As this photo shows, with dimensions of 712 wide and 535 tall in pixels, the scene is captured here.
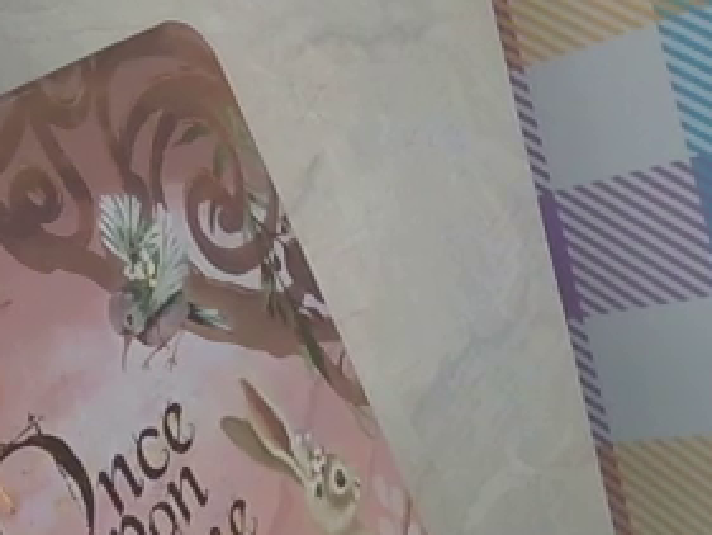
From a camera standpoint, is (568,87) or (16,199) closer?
(16,199)

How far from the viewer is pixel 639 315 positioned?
69.1 centimetres

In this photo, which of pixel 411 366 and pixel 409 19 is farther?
pixel 409 19

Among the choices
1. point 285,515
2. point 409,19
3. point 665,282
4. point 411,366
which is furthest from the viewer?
point 665,282

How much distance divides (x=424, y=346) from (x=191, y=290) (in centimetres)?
27.4

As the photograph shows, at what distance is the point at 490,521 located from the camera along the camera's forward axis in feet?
1.659

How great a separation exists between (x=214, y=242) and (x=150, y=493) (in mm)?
62

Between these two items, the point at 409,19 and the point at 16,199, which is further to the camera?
the point at 409,19

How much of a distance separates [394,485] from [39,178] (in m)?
0.136

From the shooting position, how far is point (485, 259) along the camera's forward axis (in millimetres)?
560

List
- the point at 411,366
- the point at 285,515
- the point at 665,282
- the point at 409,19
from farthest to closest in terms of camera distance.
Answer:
1. the point at 665,282
2. the point at 409,19
3. the point at 411,366
4. the point at 285,515

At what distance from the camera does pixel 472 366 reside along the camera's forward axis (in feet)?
1.712

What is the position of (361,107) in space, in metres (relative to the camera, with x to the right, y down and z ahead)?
(0.001, -0.075, 0.477)

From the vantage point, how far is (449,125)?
55.5 cm

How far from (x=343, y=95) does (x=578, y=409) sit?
270 millimetres

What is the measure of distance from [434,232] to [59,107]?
334mm

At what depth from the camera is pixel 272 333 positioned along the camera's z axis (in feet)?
0.795

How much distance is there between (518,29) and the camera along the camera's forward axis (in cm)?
70.9

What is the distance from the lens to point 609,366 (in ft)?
2.315

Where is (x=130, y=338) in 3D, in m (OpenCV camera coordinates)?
(-0.046, 0.015, 0.201)

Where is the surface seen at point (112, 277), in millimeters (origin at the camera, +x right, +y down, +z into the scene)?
(-50, 2, 200)

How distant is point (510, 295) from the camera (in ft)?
1.902

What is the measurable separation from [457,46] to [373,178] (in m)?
0.146
